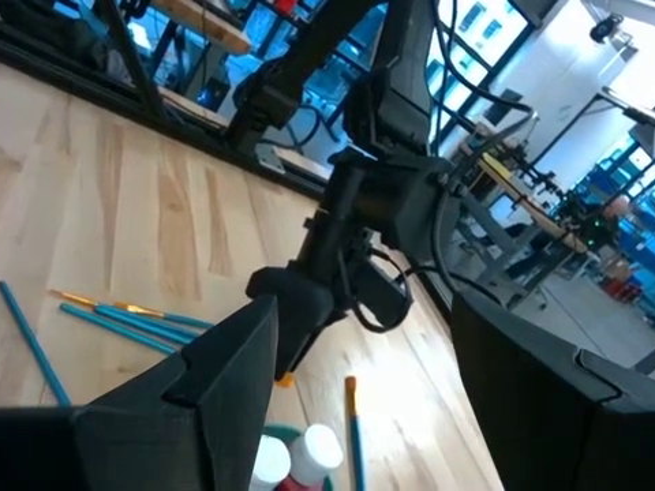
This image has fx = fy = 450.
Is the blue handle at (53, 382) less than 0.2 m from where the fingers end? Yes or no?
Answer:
No
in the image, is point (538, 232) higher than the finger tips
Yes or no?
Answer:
Yes
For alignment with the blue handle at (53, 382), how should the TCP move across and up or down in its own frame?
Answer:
0.193 m to the left, 0.132 m down
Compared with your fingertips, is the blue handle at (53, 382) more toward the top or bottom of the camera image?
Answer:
Bottom
